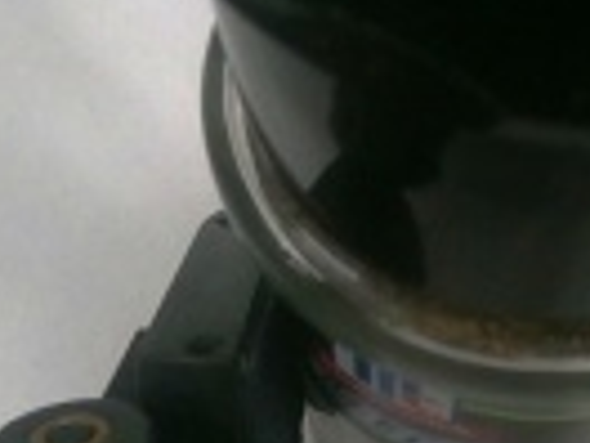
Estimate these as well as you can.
The scene depth at pixel (x=560, y=382) is 47 mm.
Straight-line distance, pixel (x=350, y=185) to pixel (x=78, y=369): 104 mm.
The additional distance from the camera to pixel (x=127, y=127), beyond pixel (x=350, y=185), is 116 mm.
Of the pair pixel (x=556, y=436) and pixel (x=100, y=140), the one farther out is pixel (x=100, y=140).
